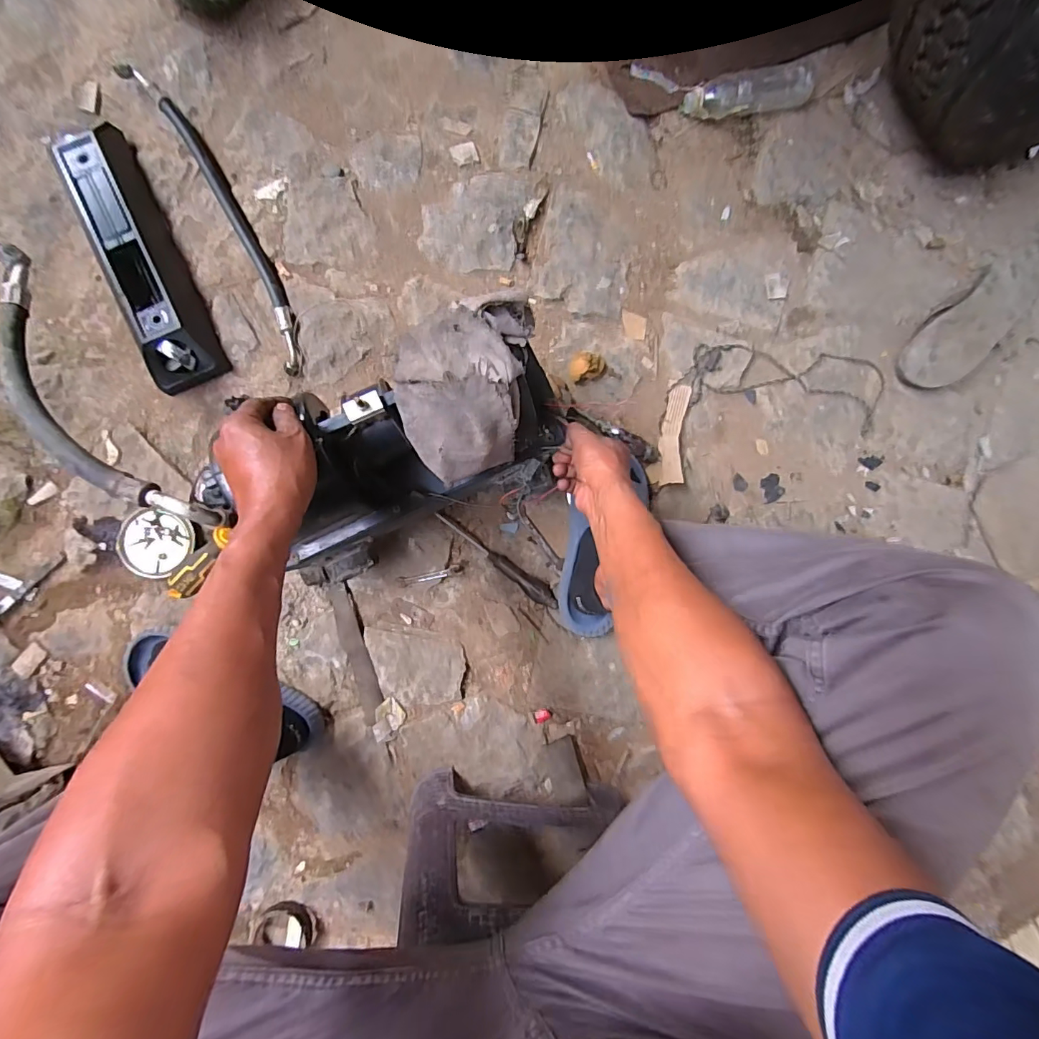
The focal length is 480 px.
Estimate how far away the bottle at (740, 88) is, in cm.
75.4
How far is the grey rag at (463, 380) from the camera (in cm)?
46.6
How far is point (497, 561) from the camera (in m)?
0.73
